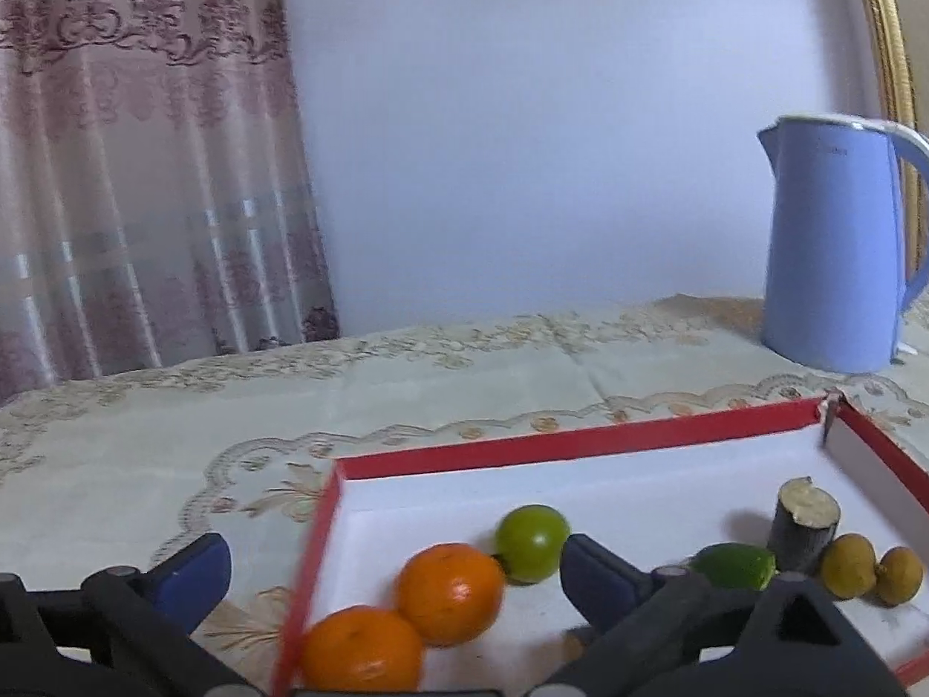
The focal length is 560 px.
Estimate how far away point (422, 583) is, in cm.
20.4
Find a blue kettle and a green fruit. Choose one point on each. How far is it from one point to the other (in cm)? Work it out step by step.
Blue kettle: at (838, 288), depth ≈ 36.3 cm
Green fruit: at (529, 539), depth ≈ 22.7 cm
Offset across the image ≈ 36.7 cm
Depth offset = 36.3 − 22.7 = 13.6 cm
Straight-line distance = √(offset across the image² + depth offset²) = √(36.7² + 13.6²) = 39.1 cm
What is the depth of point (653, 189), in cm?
94.4
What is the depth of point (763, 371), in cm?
40.5
